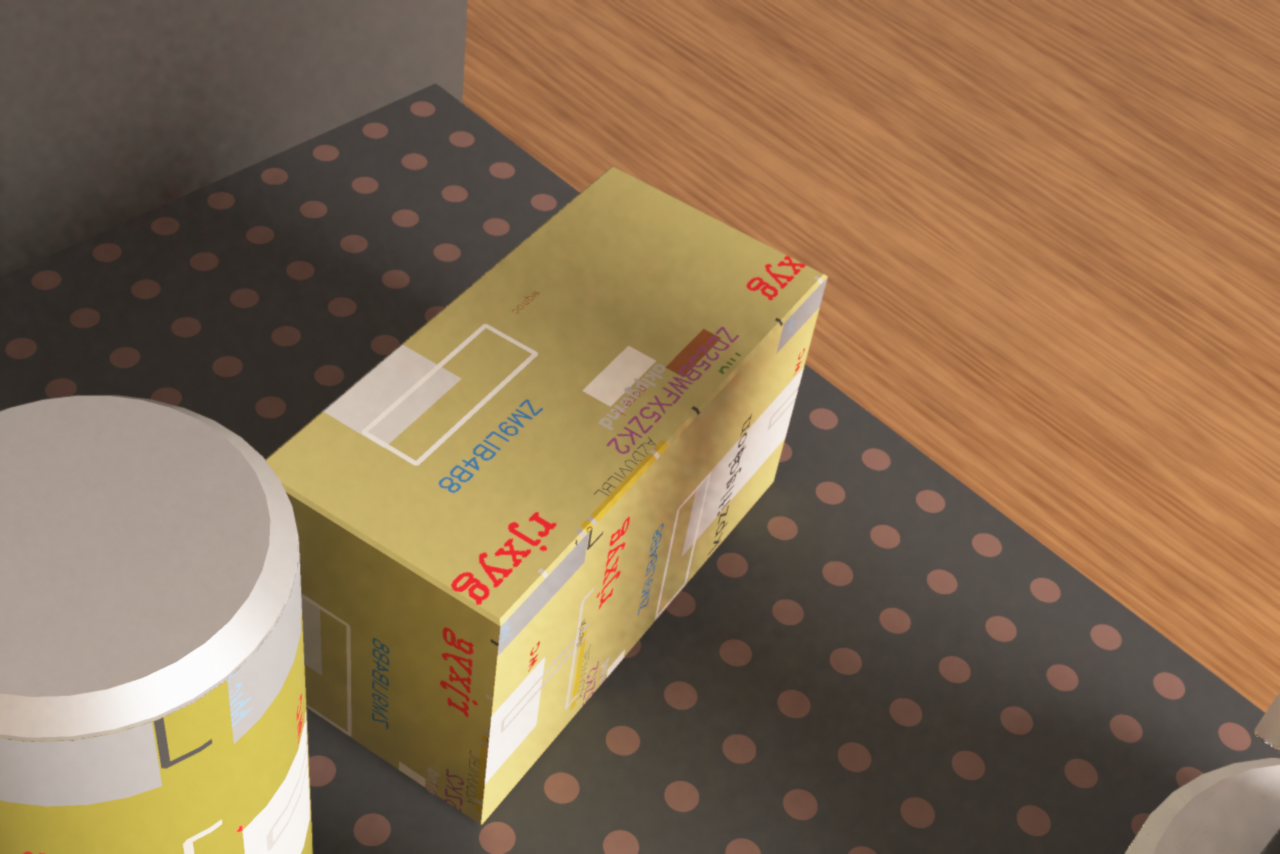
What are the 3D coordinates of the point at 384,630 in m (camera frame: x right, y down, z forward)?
(-0.051, 0.041, 0.339)

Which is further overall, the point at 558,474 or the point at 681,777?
the point at 681,777

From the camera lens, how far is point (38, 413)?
27.1 cm

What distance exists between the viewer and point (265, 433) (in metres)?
0.435

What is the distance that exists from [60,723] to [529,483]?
0.120 m

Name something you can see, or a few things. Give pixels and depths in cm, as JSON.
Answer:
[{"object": "box", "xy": [539, 480], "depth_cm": 33.8}]

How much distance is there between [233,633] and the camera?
248mm

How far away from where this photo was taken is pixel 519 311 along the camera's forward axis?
37.0 cm

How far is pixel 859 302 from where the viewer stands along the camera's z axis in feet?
5.221

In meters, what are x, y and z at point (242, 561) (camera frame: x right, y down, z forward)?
(-0.060, 0.020, 0.255)

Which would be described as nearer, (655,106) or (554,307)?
(554,307)

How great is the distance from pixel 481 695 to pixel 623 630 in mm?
62

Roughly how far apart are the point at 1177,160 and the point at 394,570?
163.7cm

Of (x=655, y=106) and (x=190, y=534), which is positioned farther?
(x=655, y=106)

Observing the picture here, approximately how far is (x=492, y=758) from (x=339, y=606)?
0.145 feet

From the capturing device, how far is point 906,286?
1.615 m

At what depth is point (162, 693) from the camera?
0.790 ft

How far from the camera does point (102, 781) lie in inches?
9.70
